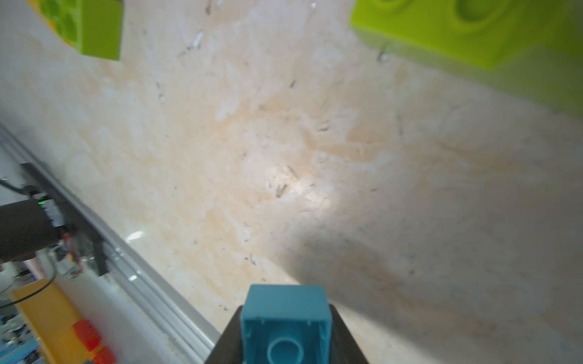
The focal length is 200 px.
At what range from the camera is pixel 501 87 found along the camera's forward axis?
0.05 meters

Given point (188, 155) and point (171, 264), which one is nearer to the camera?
point (188, 155)

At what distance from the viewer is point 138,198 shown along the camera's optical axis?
0.17 m

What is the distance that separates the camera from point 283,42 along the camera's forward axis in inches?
2.94

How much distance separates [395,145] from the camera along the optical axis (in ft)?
0.22

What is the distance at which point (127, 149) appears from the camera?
0.16 metres

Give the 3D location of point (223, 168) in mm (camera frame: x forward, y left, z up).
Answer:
(111, 35, 12)

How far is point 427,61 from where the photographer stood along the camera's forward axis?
0.06 m

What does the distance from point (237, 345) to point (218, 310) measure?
10.9 cm

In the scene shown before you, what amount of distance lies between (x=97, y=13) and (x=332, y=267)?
0.552 ft

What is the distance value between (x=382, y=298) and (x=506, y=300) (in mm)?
38

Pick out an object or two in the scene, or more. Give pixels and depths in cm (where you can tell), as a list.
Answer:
- lime brick (467,32)
- blue brick (285,318): 6.9 cm

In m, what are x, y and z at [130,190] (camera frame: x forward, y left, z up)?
(0.176, 0.136, 0.002)

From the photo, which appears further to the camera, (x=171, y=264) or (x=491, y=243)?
(x=171, y=264)

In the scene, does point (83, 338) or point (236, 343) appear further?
point (83, 338)

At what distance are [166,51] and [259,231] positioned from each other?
99mm

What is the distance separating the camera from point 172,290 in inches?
7.79

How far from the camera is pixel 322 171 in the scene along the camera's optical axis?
0.08 meters
